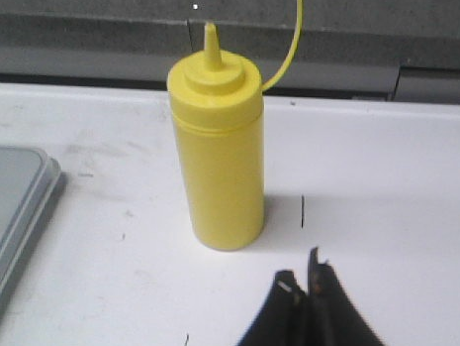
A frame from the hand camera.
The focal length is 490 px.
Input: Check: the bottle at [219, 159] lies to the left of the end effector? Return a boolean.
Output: True
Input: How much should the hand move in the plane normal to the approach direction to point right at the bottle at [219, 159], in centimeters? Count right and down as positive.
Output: (-5.6, 3.4)
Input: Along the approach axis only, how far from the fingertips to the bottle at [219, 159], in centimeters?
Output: 20.8
